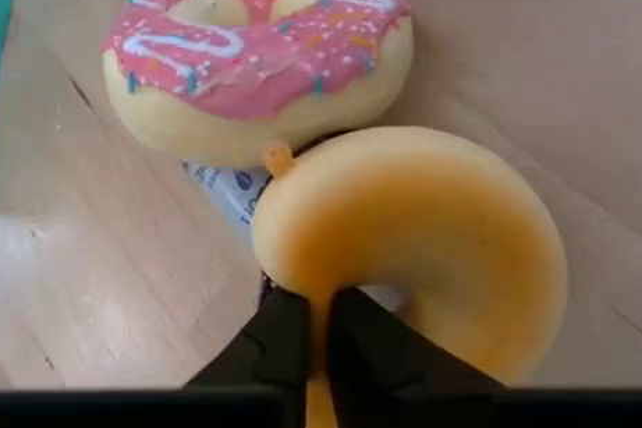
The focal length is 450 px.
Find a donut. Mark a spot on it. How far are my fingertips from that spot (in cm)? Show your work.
Where the fingertips would meet: at (319, 294), depth ≈ 10.9 cm
Donut: at (259, 57), depth ≈ 9.8 cm
Forward = object depth - fingertip depth = 9.8 - 10.9 = -1.1 cm
Right of the fingertips ≈ -1.4 cm
Down from the fingertips ≈ -5.3 cm
Distance = √(forward² + right² + down²) = √((-1.1)² + (-1.4)² + (-5.3)²) = 5.6 cm
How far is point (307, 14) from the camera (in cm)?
10.6
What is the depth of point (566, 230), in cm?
12.1
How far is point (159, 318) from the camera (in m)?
0.208
